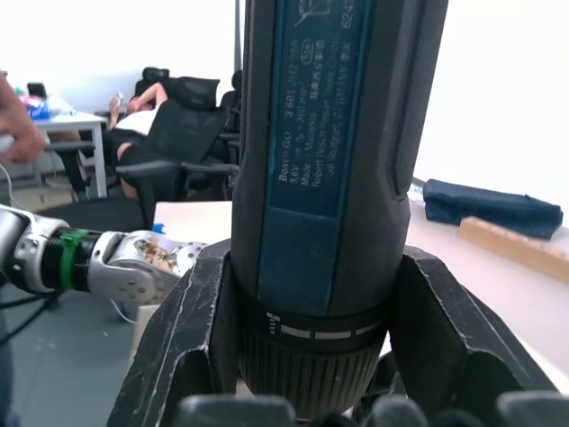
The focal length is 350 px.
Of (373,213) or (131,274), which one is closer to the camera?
(373,213)

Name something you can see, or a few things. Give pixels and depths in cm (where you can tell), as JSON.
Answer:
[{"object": "table", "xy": [197, 218]}, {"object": "barrel", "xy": [335, 158], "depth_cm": 6.0}]

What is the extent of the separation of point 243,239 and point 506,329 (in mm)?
49

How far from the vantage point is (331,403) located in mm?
83

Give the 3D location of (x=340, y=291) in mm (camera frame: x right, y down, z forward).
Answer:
(11, 15, 68)

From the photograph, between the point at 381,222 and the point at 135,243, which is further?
the point at 135,243

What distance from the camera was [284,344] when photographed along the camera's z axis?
0.243 feet

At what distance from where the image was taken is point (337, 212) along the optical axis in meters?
0.06

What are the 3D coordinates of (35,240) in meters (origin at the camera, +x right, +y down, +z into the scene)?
(-0.224, 0.025, 0.317)

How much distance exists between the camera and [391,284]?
75mm

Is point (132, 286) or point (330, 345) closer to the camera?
point (330, 345)

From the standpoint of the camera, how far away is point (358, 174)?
0.197 feet

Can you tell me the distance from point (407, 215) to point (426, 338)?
0.02 meters

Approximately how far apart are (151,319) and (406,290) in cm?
5.2

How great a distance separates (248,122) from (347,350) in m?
0.05

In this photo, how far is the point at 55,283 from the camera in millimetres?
319

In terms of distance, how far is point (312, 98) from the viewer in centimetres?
5.9

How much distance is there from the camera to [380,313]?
75mm
